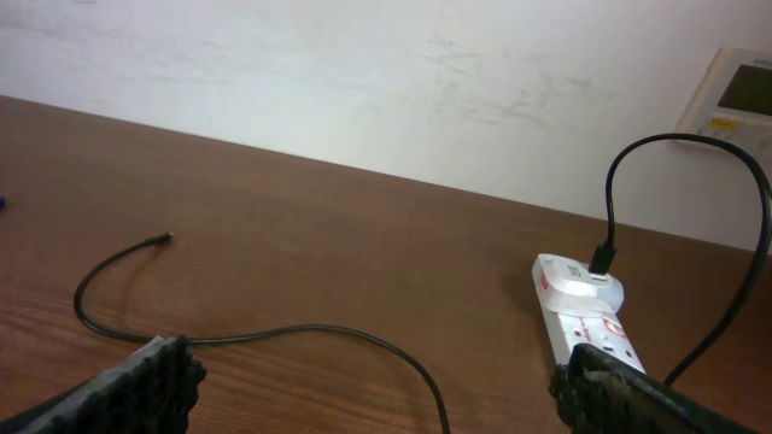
How far does the TCP still need to travel forward to reach the level of the white adapter? Answer in inches. Answer: 8.3
lateral offset of the white adapter from the gripper fingers? Answer in inches. Use signs: + is right. Answer: +6.8
